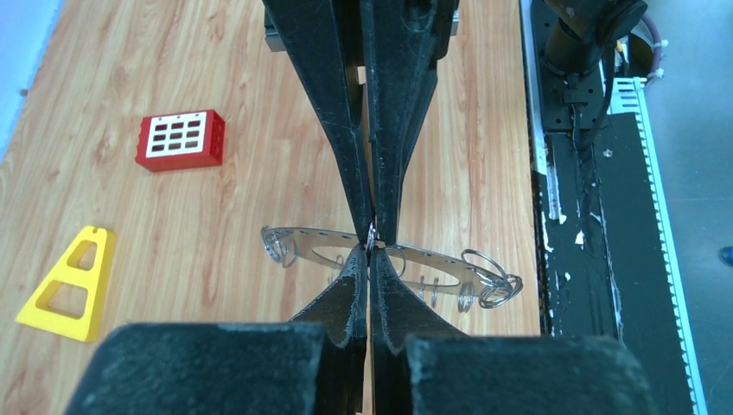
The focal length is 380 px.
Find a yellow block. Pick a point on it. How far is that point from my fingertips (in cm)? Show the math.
Where the fingertips would meet: pixel (369, 255), depth ≈ 14.9 cm
Yellow block: pixel (36, 316), depth ≈ 42.4 cm
Forward = object depth - fingertip depth = 42.4 - 14.9 = 27.5 cm
Right of the fingertips ≈ -38.4 cm
Down from the fingertips ≈ 10.3 cm
Distance = √(forward² + right² + down²) = √(27.5² + (-38.4)² + 10.3²) = 48.3 cm
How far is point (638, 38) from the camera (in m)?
0.46
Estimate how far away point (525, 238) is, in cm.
40.5
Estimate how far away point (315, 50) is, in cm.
10.4
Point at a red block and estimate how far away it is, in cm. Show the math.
Location: (181, 137)
Opposite edges: (138, 145), (223, 136)
Size in the image = √((223 - 138)² + (145 - 136)²) = 85 px
Real size ≈ 10.3 cm
Distance = focal length · real size / size in the image = 380 · 10.3 / 85 = 46.0 cm
